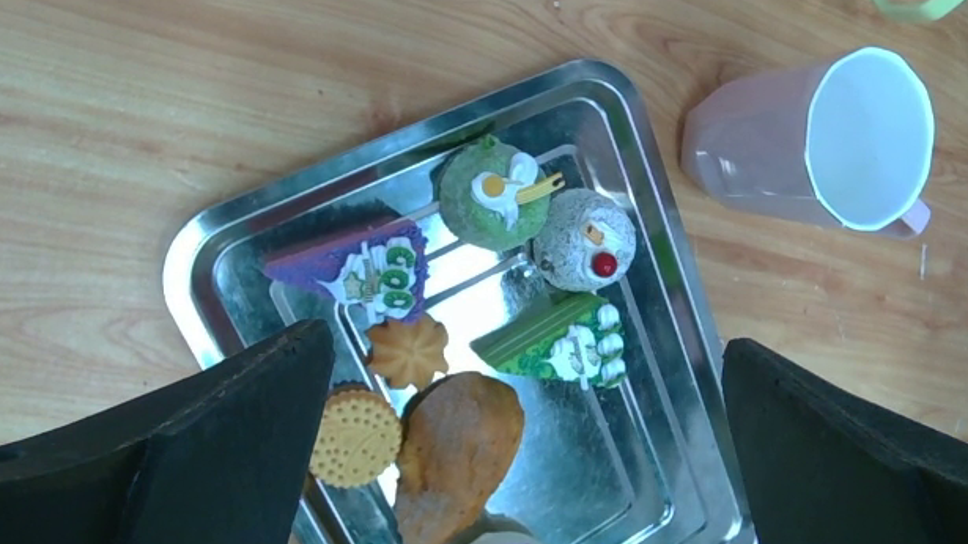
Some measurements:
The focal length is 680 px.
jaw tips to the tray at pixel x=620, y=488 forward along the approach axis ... 7.8 centimeters
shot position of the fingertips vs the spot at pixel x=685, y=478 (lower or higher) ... higher
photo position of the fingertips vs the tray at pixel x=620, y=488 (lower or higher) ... higher
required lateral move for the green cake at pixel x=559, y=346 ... right
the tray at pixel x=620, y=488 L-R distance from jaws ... right: 5.6 centimeters
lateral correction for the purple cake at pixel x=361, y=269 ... left: 7.4 centimeters
